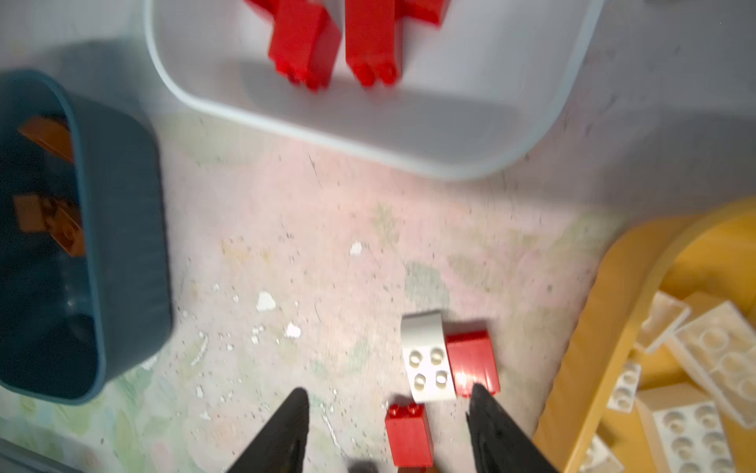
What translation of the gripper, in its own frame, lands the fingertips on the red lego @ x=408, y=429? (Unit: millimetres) It's 20 millimetres right, 126 millimetres down and 64 millimetres forward in the gripper's frame.
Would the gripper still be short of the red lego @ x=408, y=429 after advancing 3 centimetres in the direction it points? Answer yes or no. yes
